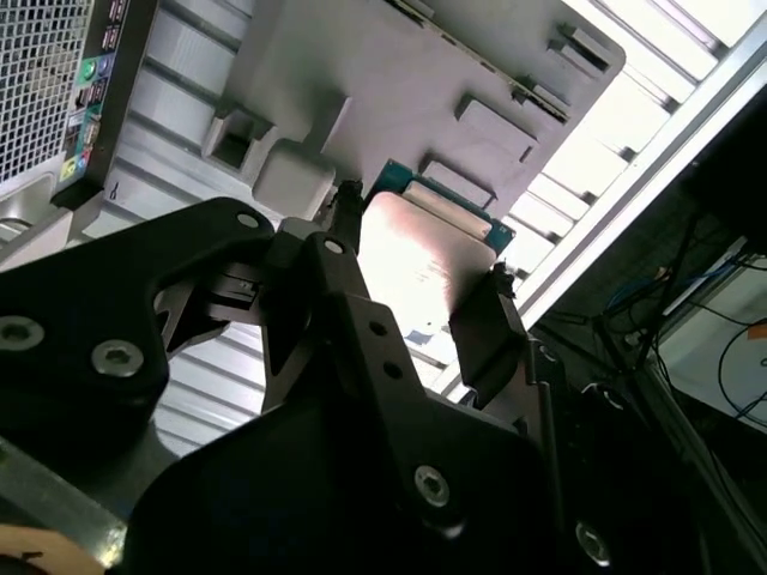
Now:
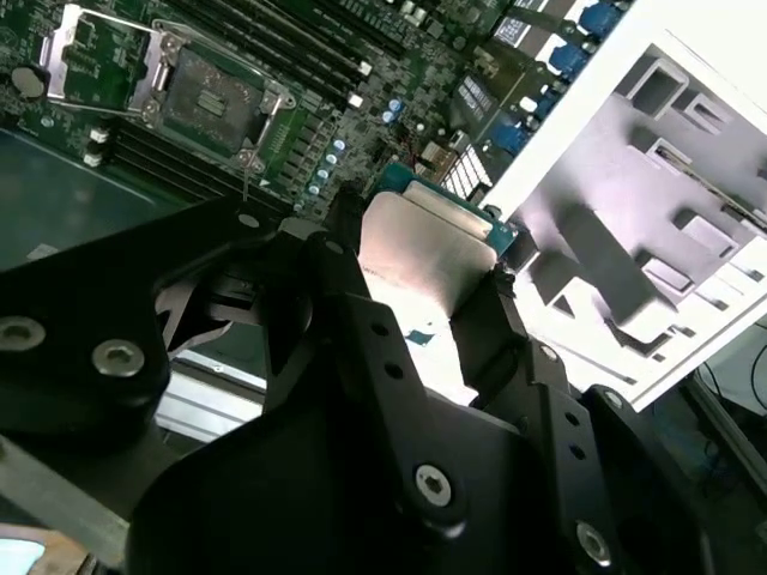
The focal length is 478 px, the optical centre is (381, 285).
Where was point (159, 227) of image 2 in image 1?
on the gripper
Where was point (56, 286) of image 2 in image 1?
on the gripper
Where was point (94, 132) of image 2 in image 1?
out of view
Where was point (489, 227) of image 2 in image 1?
moved
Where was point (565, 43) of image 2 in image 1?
out of view
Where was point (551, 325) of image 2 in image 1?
hidden
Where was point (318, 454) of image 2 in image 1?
on the gripper
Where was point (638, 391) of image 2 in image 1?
hidden
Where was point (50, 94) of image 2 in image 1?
out of view
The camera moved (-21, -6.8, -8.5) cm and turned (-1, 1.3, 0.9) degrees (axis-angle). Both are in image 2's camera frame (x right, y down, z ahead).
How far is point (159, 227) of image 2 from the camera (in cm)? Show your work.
Same point in image 1: it moves with the camera, so can't triangulate
Depth by eye: about 9.1 cm
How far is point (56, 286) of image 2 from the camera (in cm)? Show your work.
Same point in image 1: it moves with the camera, so can't triangulate
Depth by eye: about 6.9 cm
